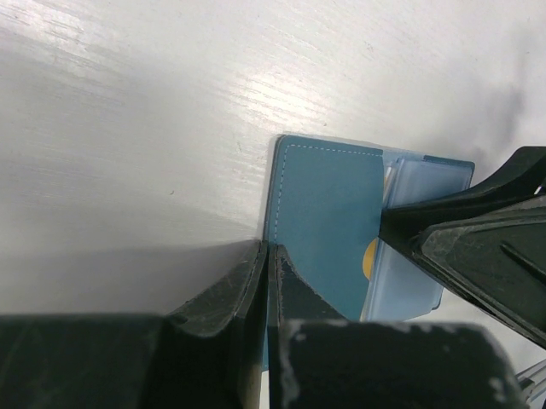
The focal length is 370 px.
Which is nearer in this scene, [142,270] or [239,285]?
[239,285]

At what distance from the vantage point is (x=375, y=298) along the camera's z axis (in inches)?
7.82

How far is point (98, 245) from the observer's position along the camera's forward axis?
0.113m

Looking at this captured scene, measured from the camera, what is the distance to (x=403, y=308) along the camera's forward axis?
221 millimetres

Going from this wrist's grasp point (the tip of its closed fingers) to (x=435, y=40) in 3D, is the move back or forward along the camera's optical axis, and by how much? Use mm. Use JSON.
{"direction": "forward", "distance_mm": 37}

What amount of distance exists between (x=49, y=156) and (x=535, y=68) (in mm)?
312

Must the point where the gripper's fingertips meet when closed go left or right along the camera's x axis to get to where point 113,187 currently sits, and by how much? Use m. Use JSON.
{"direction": "left", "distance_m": 0.047}

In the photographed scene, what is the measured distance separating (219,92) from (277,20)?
0.034 metres

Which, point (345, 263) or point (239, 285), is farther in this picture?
point (345, 263)

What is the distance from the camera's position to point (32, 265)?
104mm

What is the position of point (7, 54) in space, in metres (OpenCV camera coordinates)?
(-0.063, -0.036, 0.089)

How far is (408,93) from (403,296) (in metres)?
0.116

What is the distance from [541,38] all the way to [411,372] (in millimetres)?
318

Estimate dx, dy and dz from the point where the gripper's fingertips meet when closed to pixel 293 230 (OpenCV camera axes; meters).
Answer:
(0.010, -0.008, 0.004)

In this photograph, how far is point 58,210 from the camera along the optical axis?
104mm

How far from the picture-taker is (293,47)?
13.7 centimetres

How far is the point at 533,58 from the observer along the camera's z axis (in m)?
0.258

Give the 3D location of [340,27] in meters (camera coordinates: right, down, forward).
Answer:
(0.027, -0.071, 0.148)

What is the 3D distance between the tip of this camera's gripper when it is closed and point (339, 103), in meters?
0.069

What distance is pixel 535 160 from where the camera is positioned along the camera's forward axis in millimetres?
207

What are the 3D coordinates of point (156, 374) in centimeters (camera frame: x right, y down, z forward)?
(-1.0, 1.5, 3.3)

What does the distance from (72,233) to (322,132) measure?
0.329 ft

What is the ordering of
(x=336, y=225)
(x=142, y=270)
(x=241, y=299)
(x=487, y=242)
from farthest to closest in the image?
(x=336, y=225), (x=487, y=242), (x=142, y=270), (x=241, y=299)

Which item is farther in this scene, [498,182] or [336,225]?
[498,182]

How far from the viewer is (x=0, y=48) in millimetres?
88

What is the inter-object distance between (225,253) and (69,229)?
54 mm

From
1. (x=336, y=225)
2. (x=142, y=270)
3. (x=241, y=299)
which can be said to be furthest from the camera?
(x=336, y=225)
